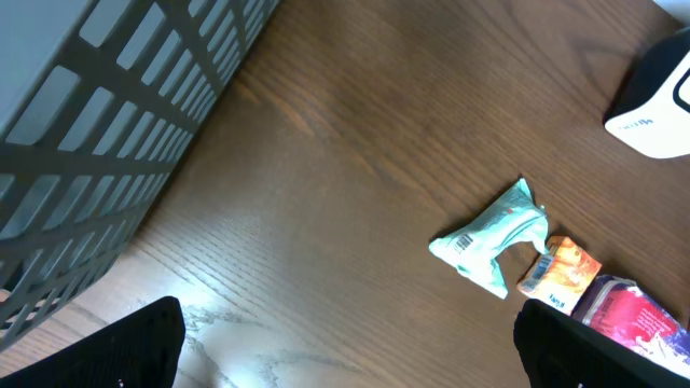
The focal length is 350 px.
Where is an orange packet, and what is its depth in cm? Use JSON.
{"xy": [554, 283], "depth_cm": 35.8}
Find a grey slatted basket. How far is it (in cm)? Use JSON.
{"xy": [99, 130], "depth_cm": 14.6}
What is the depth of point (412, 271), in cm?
36.8
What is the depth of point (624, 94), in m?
0.396
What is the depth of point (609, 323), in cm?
34.7
